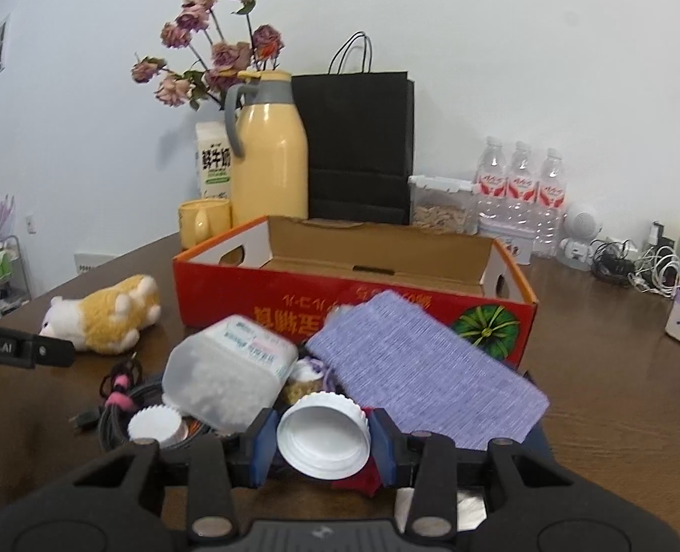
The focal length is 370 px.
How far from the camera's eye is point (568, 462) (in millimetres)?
196

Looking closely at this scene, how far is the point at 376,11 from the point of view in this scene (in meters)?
0.665

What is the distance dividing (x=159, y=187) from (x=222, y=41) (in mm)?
531

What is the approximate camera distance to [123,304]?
29.1 centimetres

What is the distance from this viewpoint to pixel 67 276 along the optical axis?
1255 mm

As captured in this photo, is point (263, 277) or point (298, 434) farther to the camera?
point (263, 277)

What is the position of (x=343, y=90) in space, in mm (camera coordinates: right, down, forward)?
(9, -359, 656)

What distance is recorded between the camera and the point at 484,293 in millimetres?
459

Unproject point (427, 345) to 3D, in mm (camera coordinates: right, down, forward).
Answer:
(59, 45, 242)

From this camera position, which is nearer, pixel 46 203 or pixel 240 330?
pixel 240 330

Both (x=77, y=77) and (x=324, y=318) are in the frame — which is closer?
(x=324, y=318)

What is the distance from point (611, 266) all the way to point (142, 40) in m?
1.326

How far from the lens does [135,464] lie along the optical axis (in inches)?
2.66

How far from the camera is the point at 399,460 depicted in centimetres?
9.1

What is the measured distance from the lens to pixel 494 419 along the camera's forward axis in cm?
18.4

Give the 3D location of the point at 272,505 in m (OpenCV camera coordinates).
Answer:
(-0.036, 0.123, 0.171)

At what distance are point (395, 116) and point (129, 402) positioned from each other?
0.610 metres

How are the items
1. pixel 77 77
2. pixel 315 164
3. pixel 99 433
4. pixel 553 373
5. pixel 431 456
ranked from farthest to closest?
pixel 77 77 > pixel 315 164 > pixel 553 373 > pixel 99 433 > pixel 431 456

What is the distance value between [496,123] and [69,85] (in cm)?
137.0

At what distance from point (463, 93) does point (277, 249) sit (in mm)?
504

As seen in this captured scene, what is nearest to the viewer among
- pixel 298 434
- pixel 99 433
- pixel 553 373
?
pixel 298 434

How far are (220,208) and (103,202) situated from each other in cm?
74.8

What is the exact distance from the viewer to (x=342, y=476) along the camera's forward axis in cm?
13.2
